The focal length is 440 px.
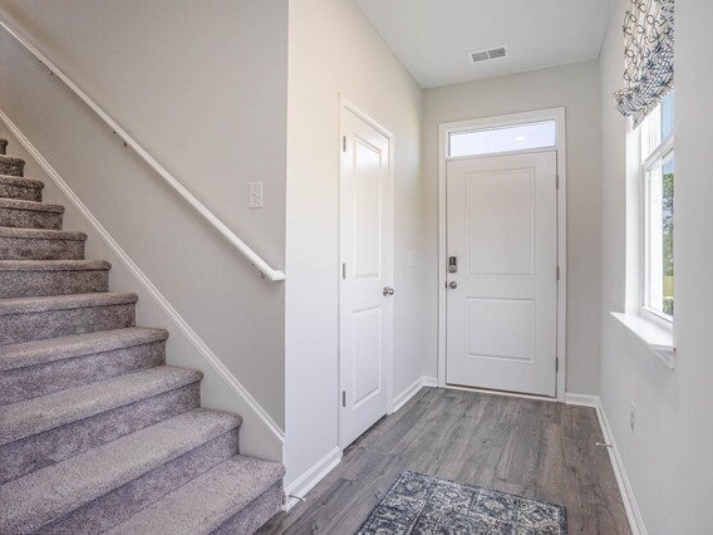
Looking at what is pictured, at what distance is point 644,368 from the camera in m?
1.78

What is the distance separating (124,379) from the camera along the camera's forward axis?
6.64 feet

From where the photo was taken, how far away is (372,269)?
2.96 metres

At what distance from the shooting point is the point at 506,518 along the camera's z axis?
76.2 inches

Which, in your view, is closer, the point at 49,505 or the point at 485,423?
the point at 49,505

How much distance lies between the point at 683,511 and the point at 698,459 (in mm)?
228

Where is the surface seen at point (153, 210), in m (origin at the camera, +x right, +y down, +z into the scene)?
(-1.11, -0.31, 2.38)

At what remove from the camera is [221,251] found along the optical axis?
216 cm

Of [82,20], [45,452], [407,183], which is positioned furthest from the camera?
[407,183]

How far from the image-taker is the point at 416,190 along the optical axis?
3884 millimetres

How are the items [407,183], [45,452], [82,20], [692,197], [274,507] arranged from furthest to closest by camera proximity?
[407,183]
[82,20]
[274,507]
[45,452]
[692,197]

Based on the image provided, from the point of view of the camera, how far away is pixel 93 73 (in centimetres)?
259

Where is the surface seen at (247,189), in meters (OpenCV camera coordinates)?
(-0.53, -0.38, 2.12)

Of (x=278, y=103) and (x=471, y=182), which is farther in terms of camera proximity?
(x=471, y=182)

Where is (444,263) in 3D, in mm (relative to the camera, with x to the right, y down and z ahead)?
(806, -40, 3989)

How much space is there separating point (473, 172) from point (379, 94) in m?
1.22

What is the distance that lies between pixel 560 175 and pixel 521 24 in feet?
3.96

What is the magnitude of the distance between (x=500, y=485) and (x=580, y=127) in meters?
2.80

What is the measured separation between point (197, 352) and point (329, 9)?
200cm

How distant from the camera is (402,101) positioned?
11.7 ft

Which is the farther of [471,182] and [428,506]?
[471,182]

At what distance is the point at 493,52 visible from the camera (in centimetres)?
338

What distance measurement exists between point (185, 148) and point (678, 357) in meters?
2.28
